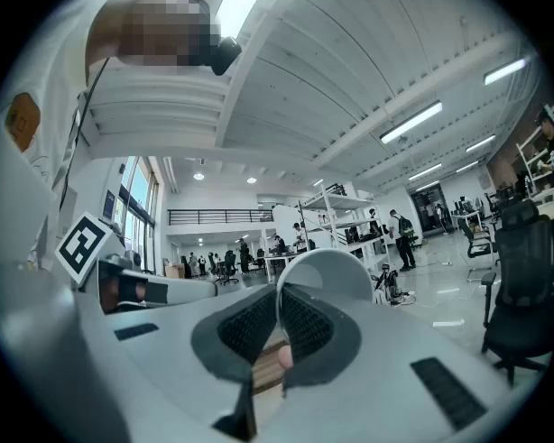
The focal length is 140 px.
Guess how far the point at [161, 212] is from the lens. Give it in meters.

4.93 metres

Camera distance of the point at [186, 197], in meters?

6.41 metres

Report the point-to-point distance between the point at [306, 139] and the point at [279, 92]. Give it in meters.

1.02 metres

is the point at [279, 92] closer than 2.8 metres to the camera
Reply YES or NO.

YES

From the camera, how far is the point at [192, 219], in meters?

6.44 metres

